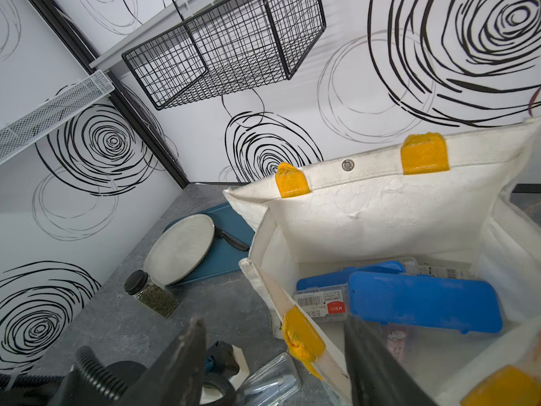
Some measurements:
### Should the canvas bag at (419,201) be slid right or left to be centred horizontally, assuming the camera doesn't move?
Left.

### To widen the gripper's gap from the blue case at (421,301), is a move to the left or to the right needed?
Left.

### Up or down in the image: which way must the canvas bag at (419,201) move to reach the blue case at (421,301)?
Down.

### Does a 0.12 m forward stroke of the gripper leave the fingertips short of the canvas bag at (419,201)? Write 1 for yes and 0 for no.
1

